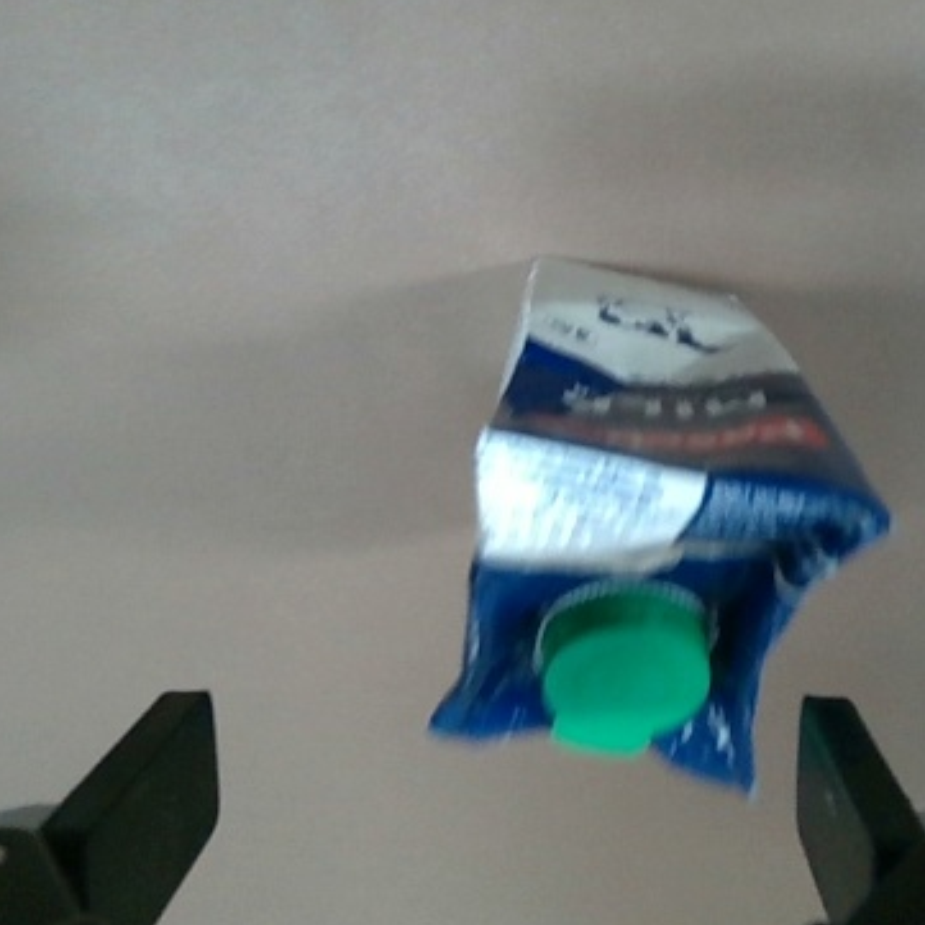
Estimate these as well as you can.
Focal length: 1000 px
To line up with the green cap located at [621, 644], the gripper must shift right.
